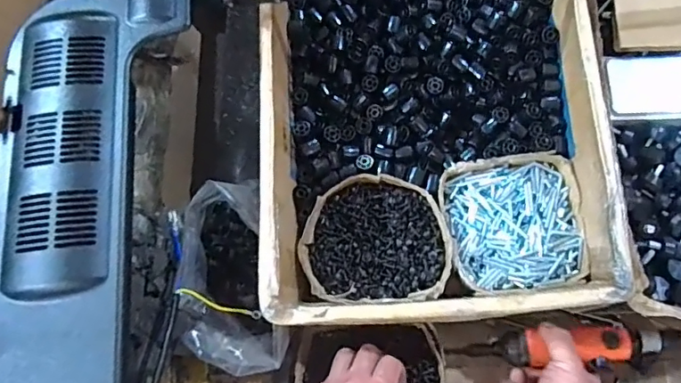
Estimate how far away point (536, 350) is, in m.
0.571
